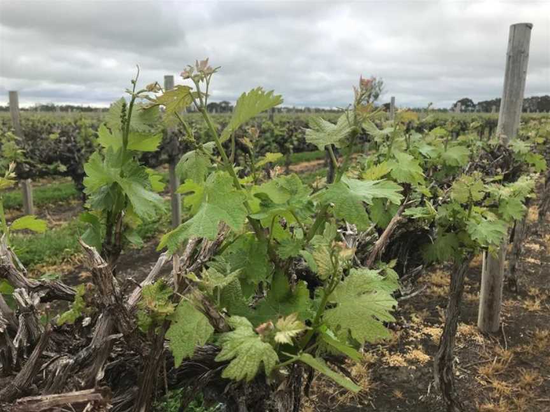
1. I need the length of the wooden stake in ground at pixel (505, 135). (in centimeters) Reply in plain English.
Taking its longest dimension, the wooden stake in ground at pixel (505, 135) measures about 168 cm.
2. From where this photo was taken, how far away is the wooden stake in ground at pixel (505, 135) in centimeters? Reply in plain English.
Relative to the camera, the wooden stake in ground at pixel (505, 135) sits at a depth of 343 cm.
